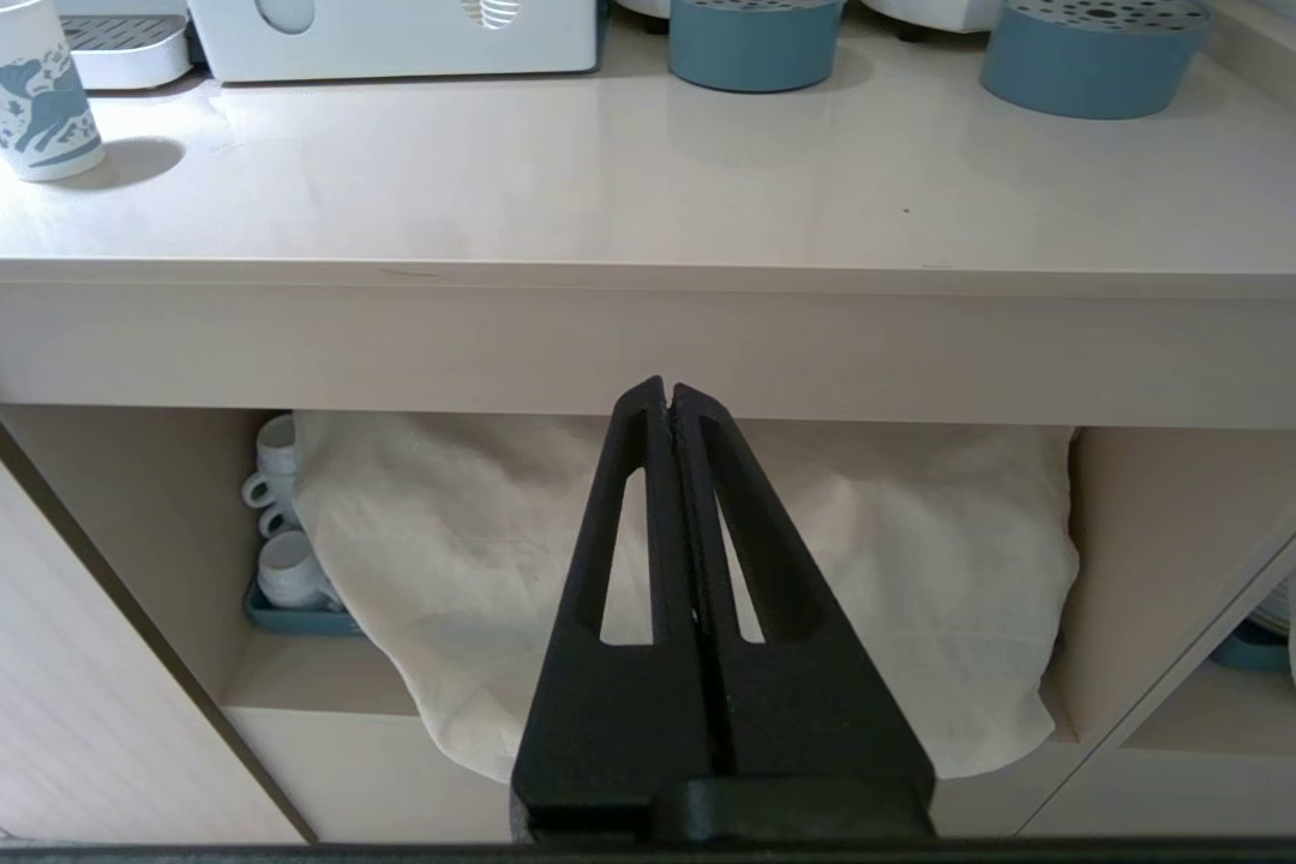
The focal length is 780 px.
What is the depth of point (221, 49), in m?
0.55
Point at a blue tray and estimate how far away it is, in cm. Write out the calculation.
Location: (293, 622)
Edge pixels: (245, 600), (354, 637)
Span in the image = sqrt((354 - 245)^2 + (637 - 600)^2) = 115 px
Actual span: about 11.4 cm
Distance = focal length * actual span / span in the image = 780 * 11.4 / 115 = 77.3 cm
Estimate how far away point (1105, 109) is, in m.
0.49
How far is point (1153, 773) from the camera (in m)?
0.72
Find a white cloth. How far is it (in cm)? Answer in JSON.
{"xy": [442, 496], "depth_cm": 70.7}
